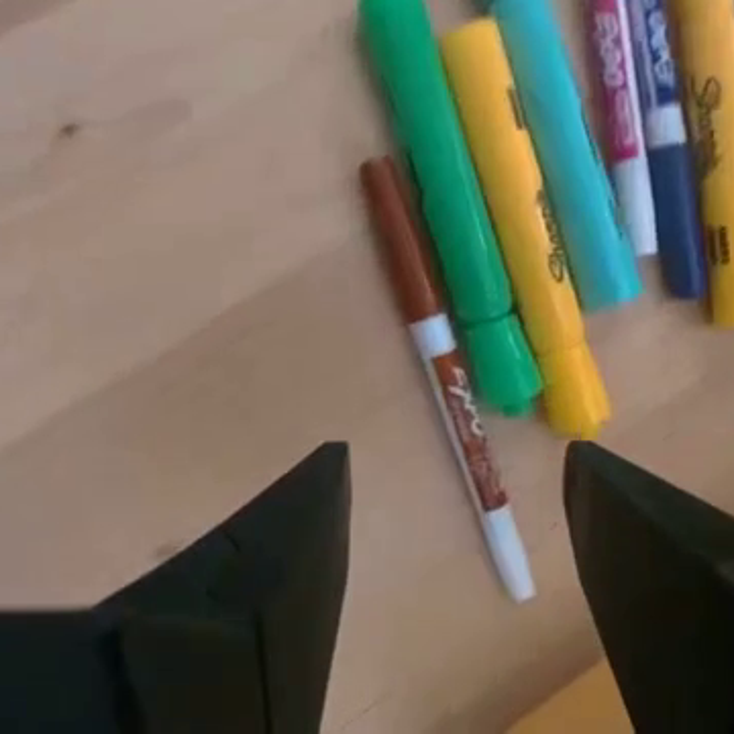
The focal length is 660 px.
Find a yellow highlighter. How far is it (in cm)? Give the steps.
Pixel: (578, 408)
Edges: (500, 238), (555, 222)
Apparent size = sqrt((555 - 500)^2 + (238 - 222)^2) = 57 px
Real size ≈ 1.6 cm
Depth = focal length * real size / apparent size = 660 * 1.6 / 57 = 18.5 cm
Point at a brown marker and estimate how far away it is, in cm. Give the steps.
Pixel: (378, 172)
Edges: (375, 160), (518, 600)
Apparent size = sqrt((518 - 375)^2 + (600 - 160)^2) = 463 px
Real size ≈ 13.9 cm
Depth = focal length * real size / apparent size = 660 * 13.9 / 463 = 19.8 cm
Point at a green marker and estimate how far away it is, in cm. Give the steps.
Pixel: (463, 215)
Edges: (426, 212), (482, 194)
Apparent size = sqrt((482 - 426)^2 + (212 - 194)^2) = 59 px
Real size ≈ 1.6 cm
Depth = focal length * real size / apparent size = 660 * 1.6 / 59 = 17.9 cm
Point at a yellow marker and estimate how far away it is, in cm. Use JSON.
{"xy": [714, 54], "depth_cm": 19.1}
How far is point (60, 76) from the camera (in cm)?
17.9
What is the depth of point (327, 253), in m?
0.20
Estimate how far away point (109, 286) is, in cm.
18.3
